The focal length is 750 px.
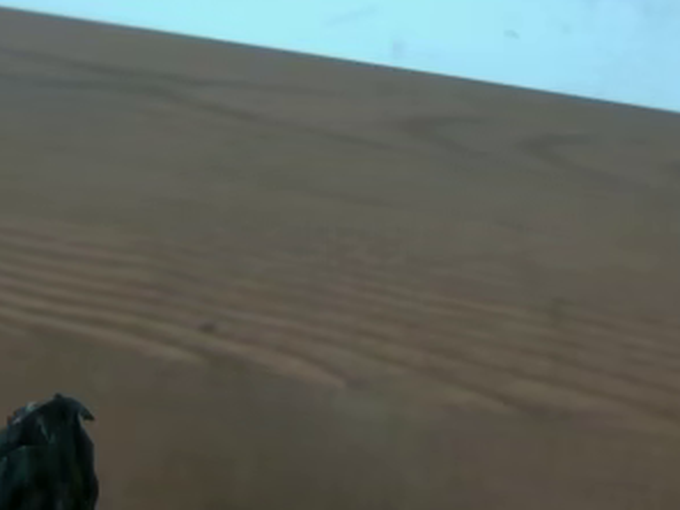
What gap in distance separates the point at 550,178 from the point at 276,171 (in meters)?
0.177

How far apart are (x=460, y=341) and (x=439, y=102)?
0.256 meters

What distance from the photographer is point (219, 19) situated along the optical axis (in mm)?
610

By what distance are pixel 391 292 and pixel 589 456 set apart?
0.125m

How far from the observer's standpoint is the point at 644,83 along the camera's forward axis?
0.573m

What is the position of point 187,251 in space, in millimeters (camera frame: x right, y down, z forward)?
(-77, -3, 399)

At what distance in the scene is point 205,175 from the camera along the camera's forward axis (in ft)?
1.504

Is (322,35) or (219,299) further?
(322,35)

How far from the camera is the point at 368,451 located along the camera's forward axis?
0.996ft

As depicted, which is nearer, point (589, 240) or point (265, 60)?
point (589, 240)

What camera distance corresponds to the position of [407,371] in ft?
1.113

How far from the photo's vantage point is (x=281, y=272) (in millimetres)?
390

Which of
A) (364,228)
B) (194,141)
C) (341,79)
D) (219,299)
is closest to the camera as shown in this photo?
(219,299)

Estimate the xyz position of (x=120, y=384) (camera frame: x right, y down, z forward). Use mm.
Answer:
(-89, 53, 326)

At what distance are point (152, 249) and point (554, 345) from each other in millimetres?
209

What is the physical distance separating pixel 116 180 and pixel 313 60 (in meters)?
0.220

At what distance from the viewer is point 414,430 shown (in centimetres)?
31.2

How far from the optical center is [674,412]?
0.324 m

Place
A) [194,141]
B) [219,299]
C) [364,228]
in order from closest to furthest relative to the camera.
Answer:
[219,299]
[364,228]
[194,141]

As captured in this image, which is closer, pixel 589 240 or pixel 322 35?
pixel 589 240

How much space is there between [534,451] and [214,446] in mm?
127

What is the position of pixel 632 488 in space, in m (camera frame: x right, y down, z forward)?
(0.117, 0.093, 0.292)

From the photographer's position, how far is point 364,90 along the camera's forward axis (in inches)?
22.30
